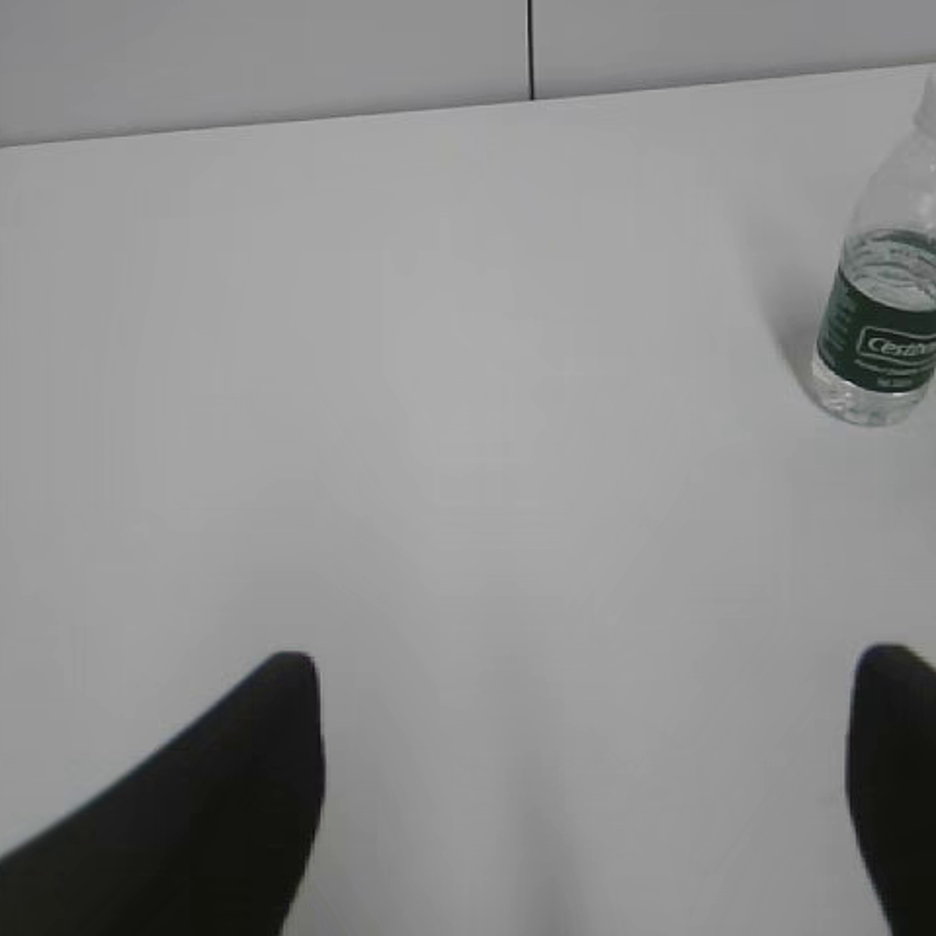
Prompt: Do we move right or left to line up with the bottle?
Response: Right.

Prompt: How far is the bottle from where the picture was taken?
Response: 0.421 m.

